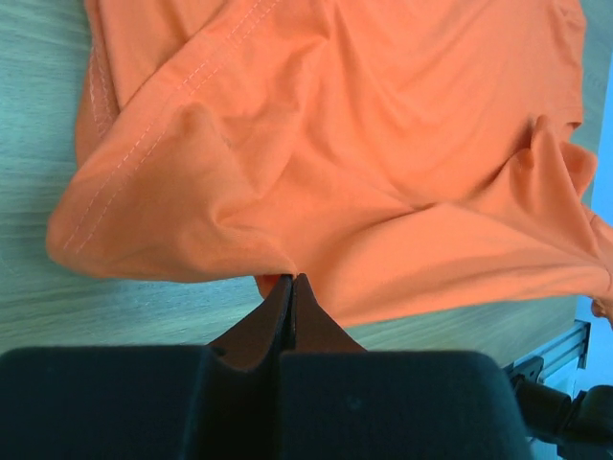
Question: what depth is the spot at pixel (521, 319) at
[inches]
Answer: Approx. 20 inches.

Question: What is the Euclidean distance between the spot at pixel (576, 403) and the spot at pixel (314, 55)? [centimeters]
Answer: Approx. 49 centimeters.

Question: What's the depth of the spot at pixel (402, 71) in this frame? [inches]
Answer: Approx. 11 inches.

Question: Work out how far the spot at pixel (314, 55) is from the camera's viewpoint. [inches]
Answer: Approx. 9 inches.

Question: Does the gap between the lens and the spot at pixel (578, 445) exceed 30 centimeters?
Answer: Yes.

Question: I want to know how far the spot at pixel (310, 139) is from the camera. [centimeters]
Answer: Approx. 24 centimeters.

